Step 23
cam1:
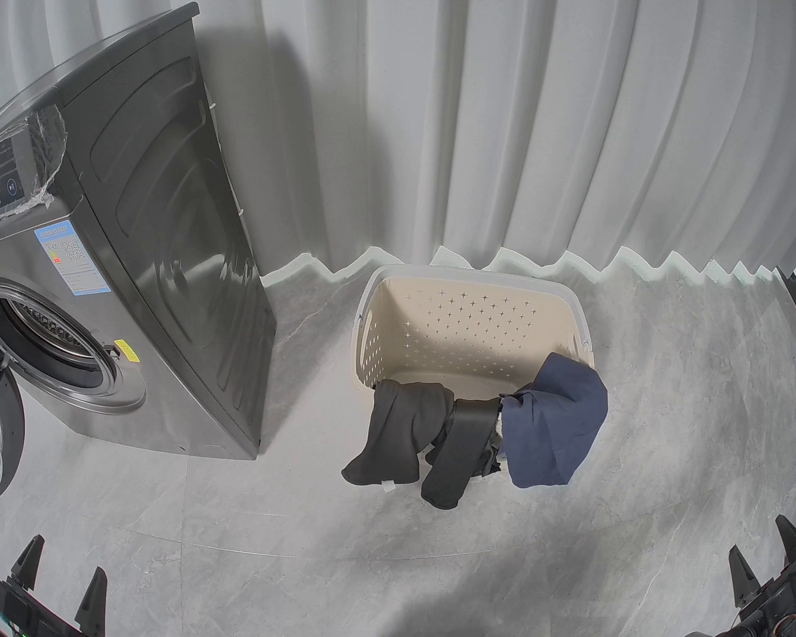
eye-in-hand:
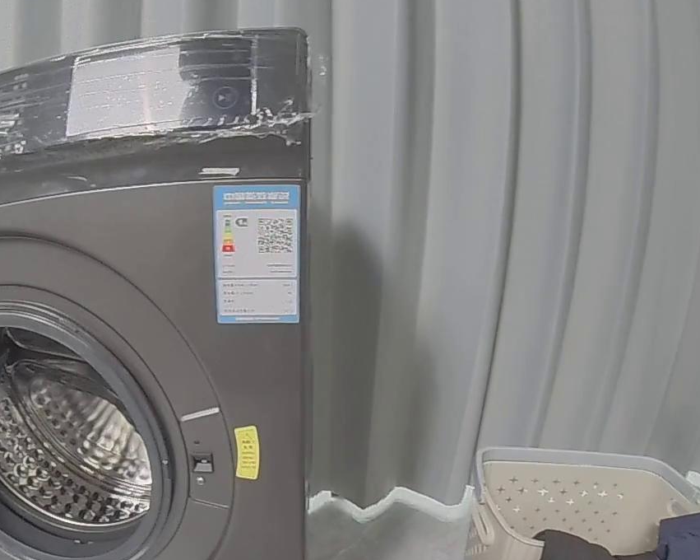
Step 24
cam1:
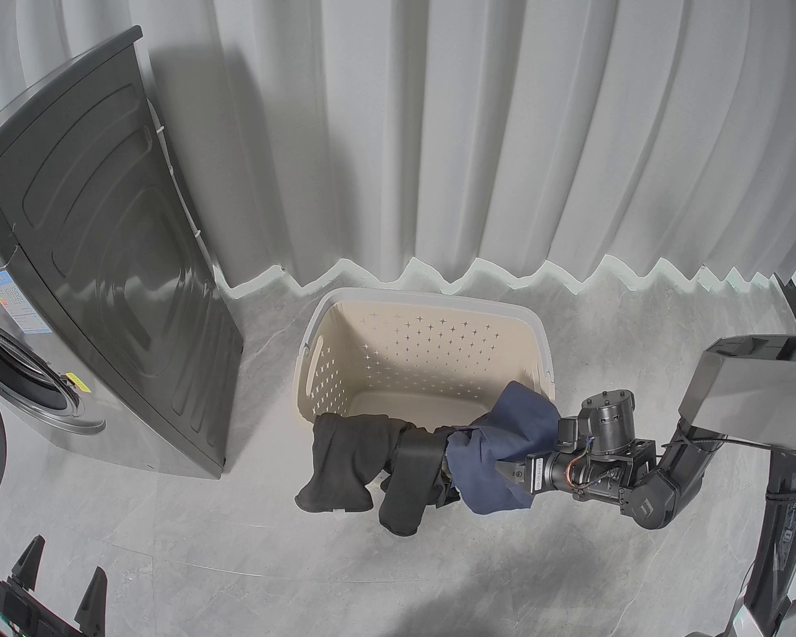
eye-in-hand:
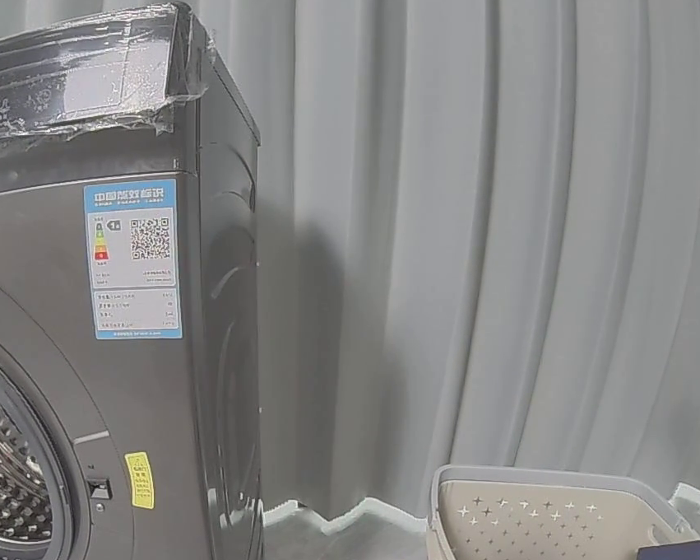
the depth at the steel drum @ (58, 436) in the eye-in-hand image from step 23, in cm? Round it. About 61 cm.
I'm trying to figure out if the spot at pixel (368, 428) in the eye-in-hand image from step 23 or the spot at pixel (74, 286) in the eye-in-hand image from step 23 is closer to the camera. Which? the spot at pixel (74, 286) in the eye-in-hand image from step 23
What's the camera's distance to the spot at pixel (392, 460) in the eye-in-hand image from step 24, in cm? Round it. I'd estimate 98 cm.
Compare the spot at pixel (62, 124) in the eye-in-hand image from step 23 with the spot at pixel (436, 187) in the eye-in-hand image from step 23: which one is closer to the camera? The spot at pixel (62, 124) in the eye-in-hand image from step 23, it seems.
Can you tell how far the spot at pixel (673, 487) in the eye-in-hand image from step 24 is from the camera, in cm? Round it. Close to 103 cm.
